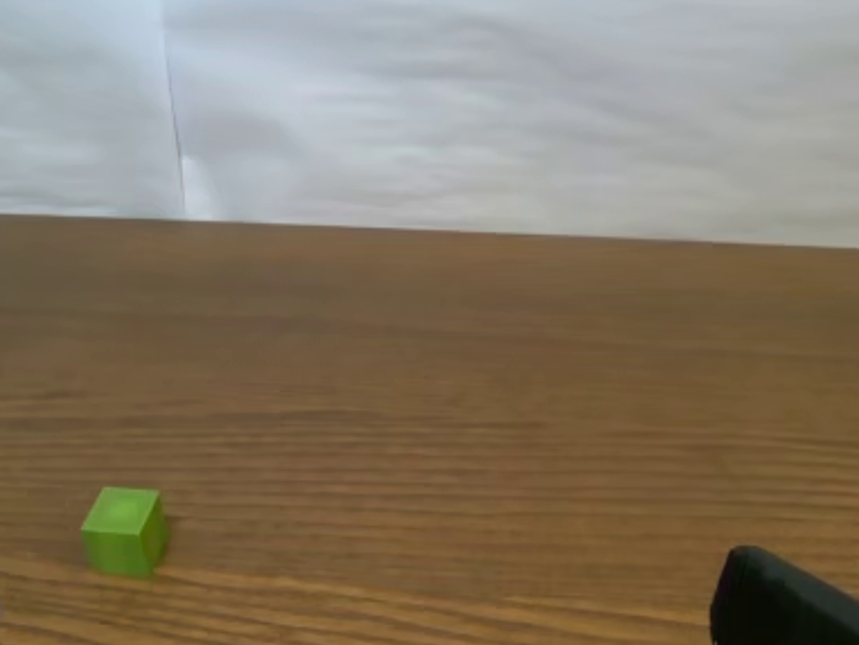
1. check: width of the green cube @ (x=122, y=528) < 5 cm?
yes
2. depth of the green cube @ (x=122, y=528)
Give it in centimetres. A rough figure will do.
30
